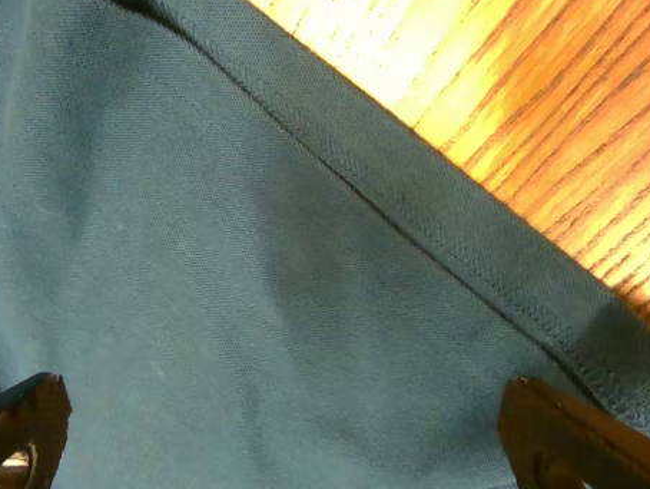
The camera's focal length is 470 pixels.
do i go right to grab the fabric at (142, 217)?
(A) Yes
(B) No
(B) No
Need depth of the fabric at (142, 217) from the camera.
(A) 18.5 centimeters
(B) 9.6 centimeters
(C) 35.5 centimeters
(A) 18.5 centimeters
